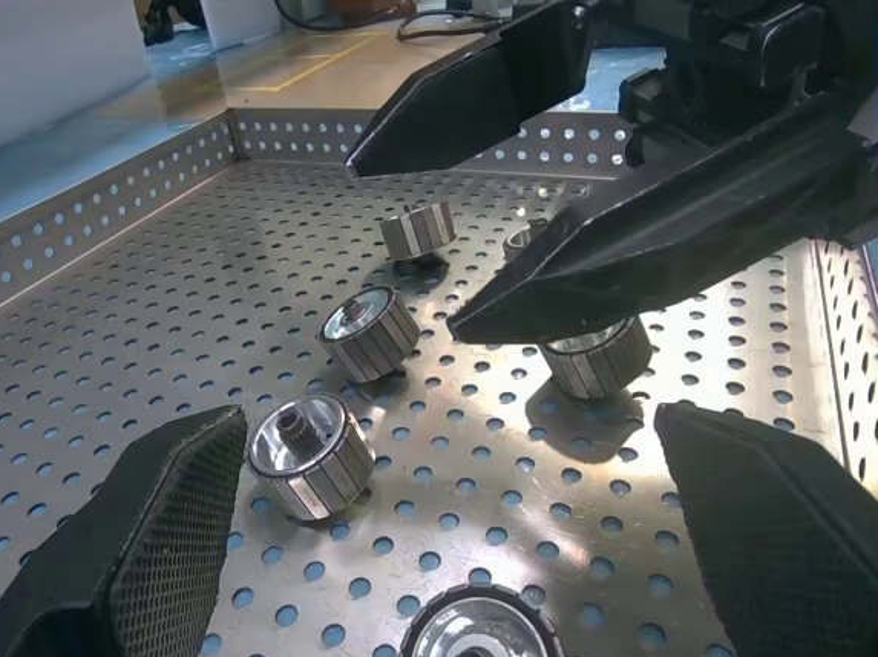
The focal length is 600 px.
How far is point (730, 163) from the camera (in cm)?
10.5
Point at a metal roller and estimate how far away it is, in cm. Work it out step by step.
Location: (368, 336)
Endpoints: (340, 363), (404, 303)
Size in pixels = √((404 - 340)² + (363 - 303)²) = 88 px
True size ≈ 3.3 cm
Distance from the camera = focal length × true size / size in pixels = 600 × 3.3 / 88 = 22.5 cm
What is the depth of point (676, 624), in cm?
15.0
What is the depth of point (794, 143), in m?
0.107
